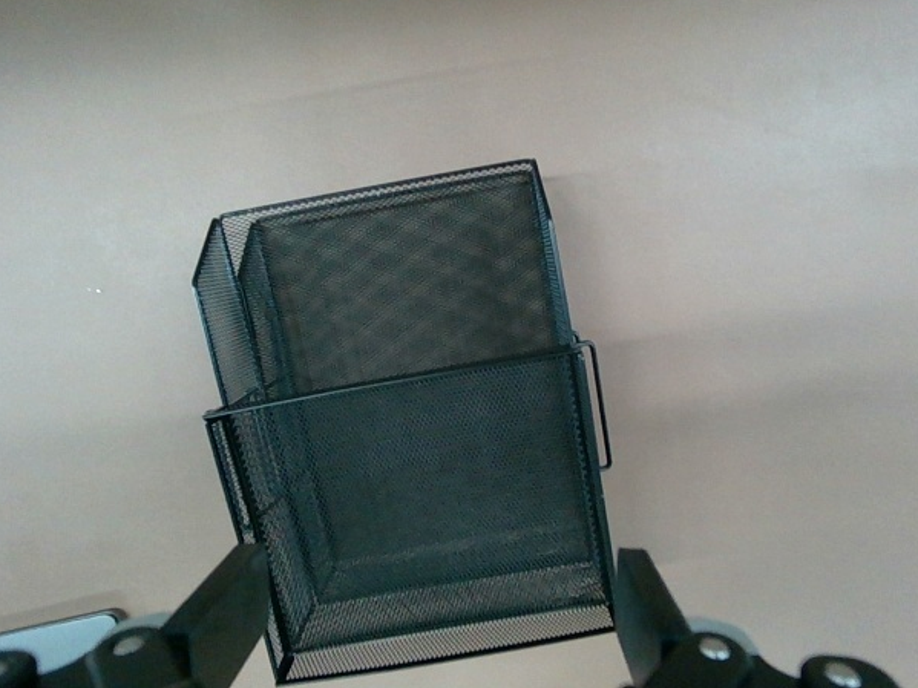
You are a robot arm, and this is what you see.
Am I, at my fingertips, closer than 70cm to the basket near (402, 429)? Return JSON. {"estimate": true}
